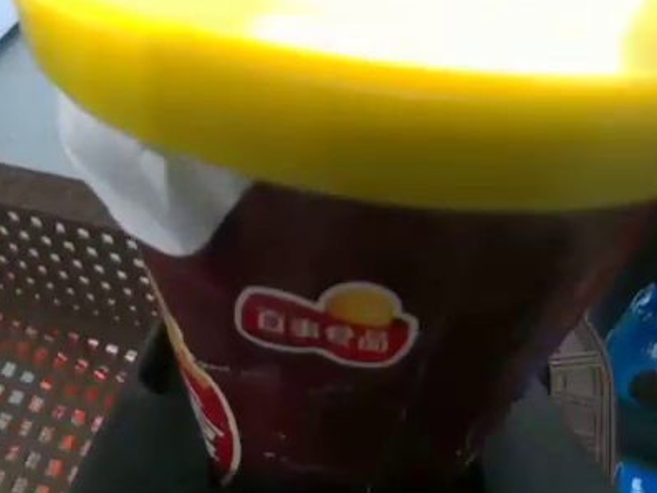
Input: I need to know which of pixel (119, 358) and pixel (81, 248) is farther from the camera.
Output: pixel (119, 358)
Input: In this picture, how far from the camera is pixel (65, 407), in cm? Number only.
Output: 23.2
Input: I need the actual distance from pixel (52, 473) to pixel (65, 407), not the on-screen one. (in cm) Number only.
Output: 2.8
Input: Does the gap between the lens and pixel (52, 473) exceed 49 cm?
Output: No
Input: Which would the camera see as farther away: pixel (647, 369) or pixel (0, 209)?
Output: pixel (647, 369)
